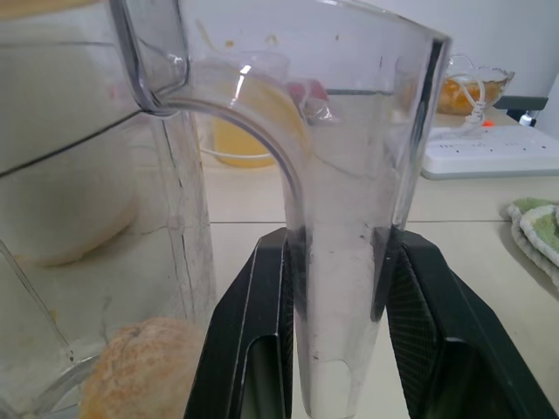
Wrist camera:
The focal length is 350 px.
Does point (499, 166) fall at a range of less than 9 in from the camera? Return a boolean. False
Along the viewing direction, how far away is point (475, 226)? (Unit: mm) Point (475, 226) sits about 314 mm away.
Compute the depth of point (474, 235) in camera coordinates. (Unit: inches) Point (474, 235) sits about 12.0 in away.
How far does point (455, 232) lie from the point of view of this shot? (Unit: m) Roughly 0.306 m.
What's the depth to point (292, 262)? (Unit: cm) About 8.0 cm.
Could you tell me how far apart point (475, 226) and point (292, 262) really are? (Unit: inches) Approximately 11.5 in.
